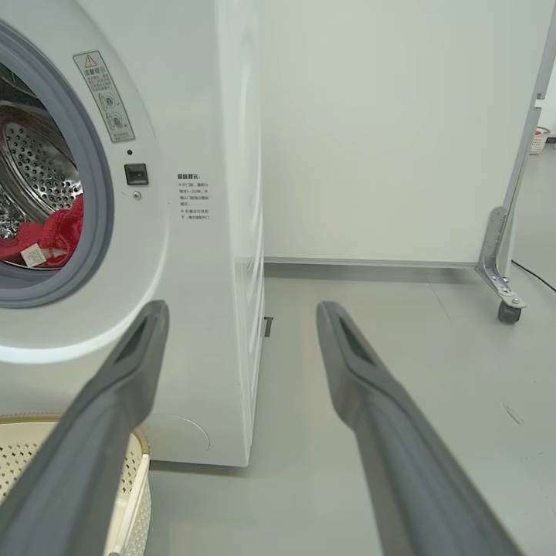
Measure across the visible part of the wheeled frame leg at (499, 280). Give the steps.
Physical size ≈ 24.1 cm
Opposite edges: (488, 221), (507, 322)
Size in the image = sqrt((507 - 488)^2 + (322 - 221)^2) = 103 px
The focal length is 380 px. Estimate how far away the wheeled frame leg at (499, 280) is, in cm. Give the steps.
Depth = focal length * physical size / size in the image = 380 * 24.1 / 103 = 88.9 cm
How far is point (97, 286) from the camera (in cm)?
43.3
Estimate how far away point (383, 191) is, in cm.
89.4
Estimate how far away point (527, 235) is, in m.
1.234
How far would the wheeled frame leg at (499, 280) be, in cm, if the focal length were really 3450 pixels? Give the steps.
Depth = focal length * physical size / size in the image = 3450 * 24.1 / 103 = 807.2 cm
